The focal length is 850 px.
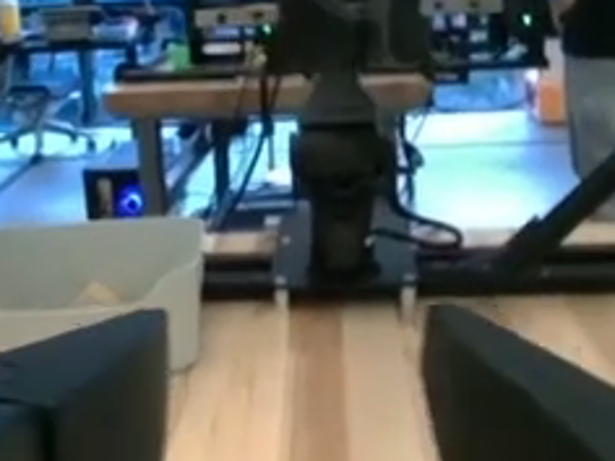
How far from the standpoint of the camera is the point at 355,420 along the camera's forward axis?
560mm

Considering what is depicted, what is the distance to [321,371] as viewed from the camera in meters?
0.62

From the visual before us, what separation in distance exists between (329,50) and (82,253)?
1.153 ft

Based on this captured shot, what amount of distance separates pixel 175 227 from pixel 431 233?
25.4 centimetres

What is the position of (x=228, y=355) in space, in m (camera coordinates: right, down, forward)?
(-0.063, 0.095, 0.649)

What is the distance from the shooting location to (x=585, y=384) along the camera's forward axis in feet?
0.28

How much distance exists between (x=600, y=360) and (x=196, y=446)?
11.71 inches

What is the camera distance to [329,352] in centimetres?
65.1

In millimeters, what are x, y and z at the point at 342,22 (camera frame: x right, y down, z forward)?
(17, -110, 446)

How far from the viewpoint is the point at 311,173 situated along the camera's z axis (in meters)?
0.71

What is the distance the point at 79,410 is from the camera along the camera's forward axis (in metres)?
0.07

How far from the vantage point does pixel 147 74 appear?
2.07 metres

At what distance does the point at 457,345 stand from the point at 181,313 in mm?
539

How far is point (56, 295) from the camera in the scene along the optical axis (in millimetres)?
720

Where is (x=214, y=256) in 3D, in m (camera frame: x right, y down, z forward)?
(-0.092, 0.025, 0.811)

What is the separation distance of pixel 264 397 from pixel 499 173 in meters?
3.35

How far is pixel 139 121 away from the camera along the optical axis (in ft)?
6.58

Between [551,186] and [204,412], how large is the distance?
3.23 m
